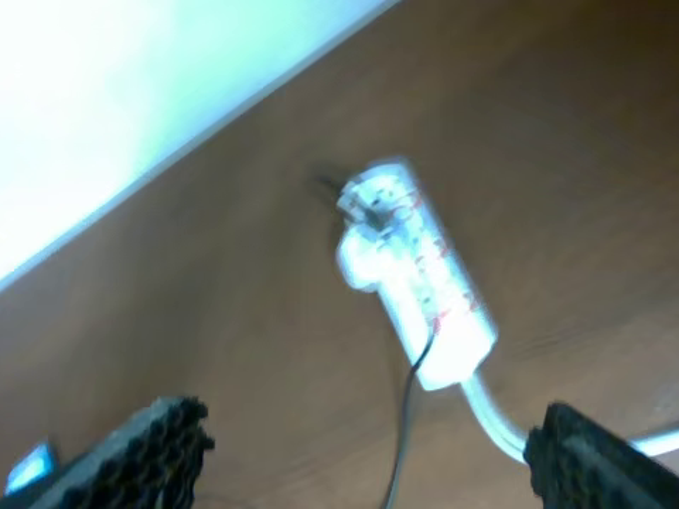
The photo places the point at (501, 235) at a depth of 41.2 cm.
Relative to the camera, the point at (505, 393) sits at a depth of 37.8 cm.
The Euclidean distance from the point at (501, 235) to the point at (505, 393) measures 14.0 cm.
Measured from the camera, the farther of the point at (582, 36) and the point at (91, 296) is the point at (91, 296).
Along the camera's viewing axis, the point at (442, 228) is 43.7 cm out.
